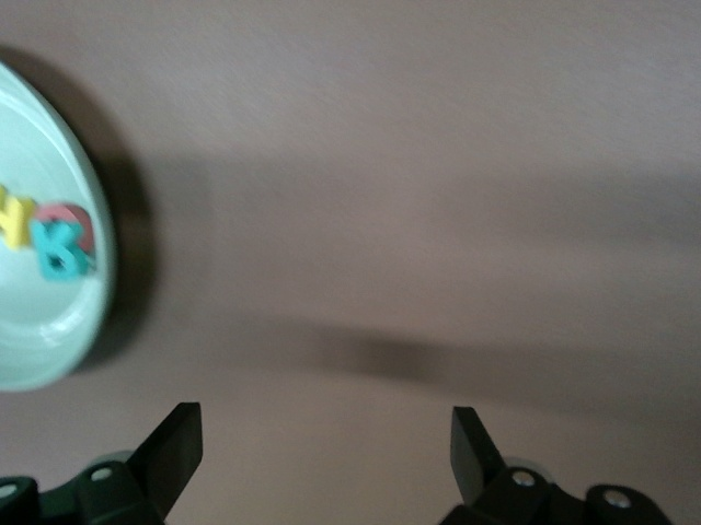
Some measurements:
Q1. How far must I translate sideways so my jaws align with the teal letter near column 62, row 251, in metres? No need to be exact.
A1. 0.15 m left

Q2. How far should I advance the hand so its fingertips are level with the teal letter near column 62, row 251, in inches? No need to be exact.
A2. about 3 in

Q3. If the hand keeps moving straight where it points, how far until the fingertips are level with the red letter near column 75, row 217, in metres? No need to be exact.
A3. about 0.07 m

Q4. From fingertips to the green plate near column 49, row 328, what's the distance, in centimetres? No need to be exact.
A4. about 20 cm

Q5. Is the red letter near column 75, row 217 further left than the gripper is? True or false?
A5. true

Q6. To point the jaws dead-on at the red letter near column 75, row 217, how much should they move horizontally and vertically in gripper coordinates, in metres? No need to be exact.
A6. 0.14 m left, 0.08 m up

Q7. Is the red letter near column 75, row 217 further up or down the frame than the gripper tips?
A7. up

